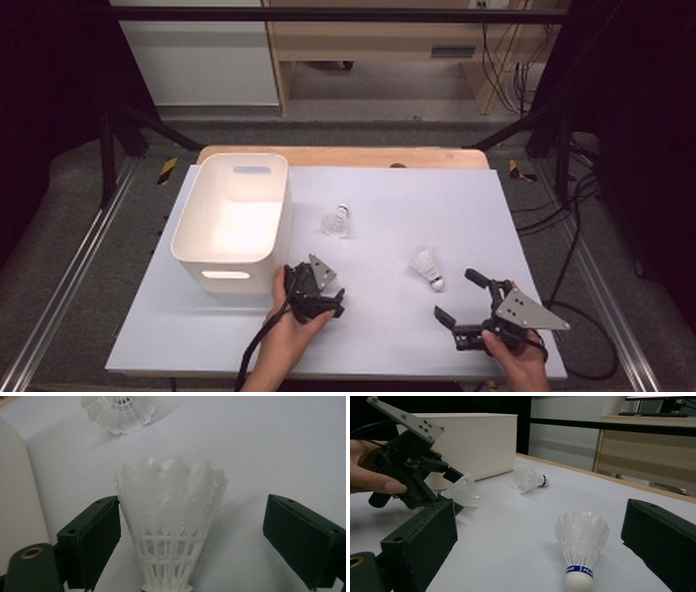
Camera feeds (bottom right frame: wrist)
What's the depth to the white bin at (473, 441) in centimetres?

37.9 centimeters

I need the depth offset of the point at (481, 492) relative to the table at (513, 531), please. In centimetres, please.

11.7 centimeters

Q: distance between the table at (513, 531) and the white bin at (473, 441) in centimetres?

22.6 centimeters

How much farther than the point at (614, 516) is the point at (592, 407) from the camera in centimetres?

101.1 centimeters

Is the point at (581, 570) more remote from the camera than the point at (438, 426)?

nope

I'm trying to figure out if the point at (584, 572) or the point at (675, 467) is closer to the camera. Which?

the point at (584, 572)

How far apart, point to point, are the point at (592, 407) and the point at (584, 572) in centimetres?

142.3 centimeters

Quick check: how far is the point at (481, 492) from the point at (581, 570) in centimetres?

26.4 centimeters

